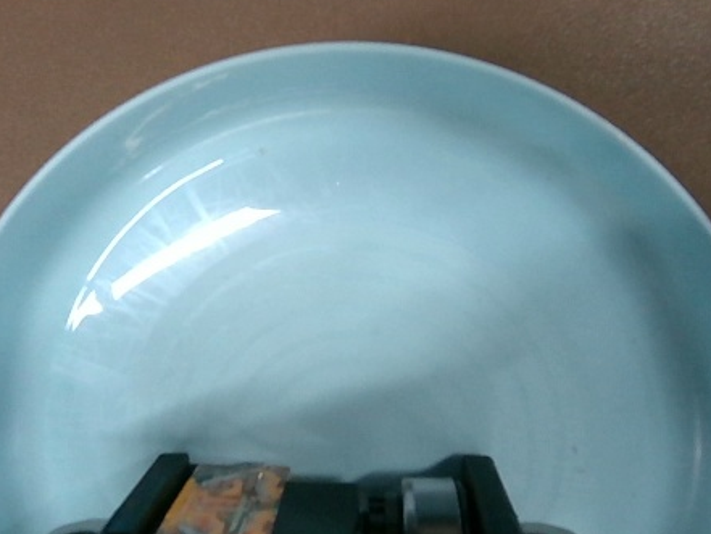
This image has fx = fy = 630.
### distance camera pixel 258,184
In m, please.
0.141m

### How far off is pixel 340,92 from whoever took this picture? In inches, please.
5.2in

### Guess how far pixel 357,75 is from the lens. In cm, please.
12.8cm

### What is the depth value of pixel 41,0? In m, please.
0.144m

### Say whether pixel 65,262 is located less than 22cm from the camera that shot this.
Yep

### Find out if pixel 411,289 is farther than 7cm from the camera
Yep

